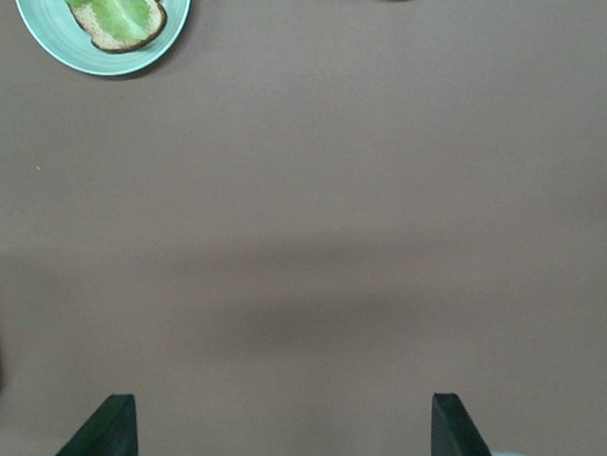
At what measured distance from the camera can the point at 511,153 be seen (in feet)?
1.95

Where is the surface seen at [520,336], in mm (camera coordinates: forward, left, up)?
(640, -281, -139)

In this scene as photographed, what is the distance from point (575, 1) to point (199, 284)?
55.9 centimetres

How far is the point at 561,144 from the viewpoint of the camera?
588mm

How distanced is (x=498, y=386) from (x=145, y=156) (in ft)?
1.77

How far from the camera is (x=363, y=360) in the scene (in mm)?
656

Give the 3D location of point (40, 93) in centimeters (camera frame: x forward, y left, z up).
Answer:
(60.2, 31.5, 16.1)

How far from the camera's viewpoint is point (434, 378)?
658 millimetres

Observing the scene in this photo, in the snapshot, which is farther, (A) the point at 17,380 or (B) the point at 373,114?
(A) the point at 17,380

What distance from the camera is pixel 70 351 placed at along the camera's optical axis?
0.67 m

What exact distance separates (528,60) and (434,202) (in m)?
0.20

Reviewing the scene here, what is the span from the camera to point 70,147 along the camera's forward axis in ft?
2.02

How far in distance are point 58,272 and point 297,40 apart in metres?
0.42

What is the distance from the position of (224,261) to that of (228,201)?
0.250ft

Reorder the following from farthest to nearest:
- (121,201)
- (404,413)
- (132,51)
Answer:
(404,413) > (121,201) > (132,51)

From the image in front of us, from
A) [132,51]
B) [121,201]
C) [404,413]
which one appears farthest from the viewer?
[404,413]

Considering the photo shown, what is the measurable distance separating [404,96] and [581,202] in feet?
0.84

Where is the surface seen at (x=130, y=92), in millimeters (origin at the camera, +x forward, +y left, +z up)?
(598, 206, 161)

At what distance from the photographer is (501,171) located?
1.962 ft

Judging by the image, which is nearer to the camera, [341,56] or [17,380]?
[341,56]

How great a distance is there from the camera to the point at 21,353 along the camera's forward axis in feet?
2.21

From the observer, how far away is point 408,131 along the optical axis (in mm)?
593

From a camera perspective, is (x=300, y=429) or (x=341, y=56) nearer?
(x=341, y=56)
